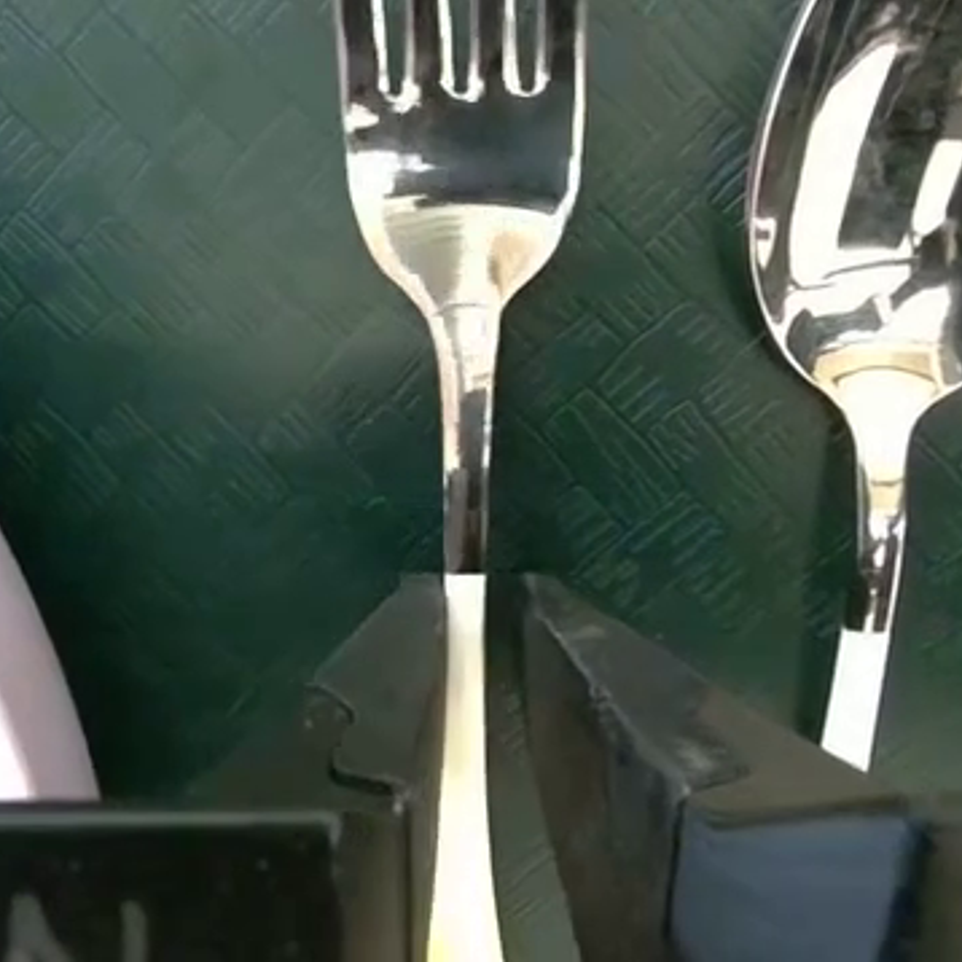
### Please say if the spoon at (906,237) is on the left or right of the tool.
Right

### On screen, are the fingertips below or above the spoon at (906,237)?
Below

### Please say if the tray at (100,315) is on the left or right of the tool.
Left

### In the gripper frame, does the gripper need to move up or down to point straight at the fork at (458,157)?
Up

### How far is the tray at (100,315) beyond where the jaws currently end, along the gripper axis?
20 mm

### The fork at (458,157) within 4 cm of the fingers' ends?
No

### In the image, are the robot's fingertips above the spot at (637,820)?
Yes

